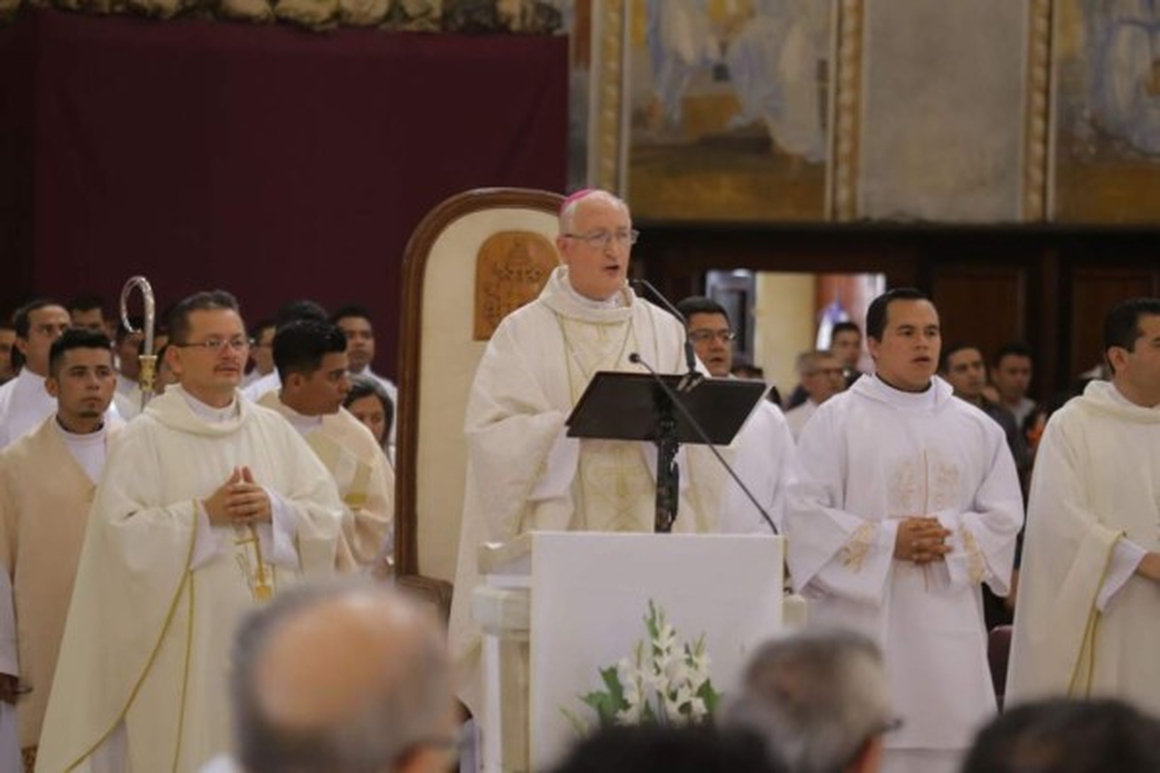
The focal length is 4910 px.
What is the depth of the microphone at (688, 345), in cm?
1364.5
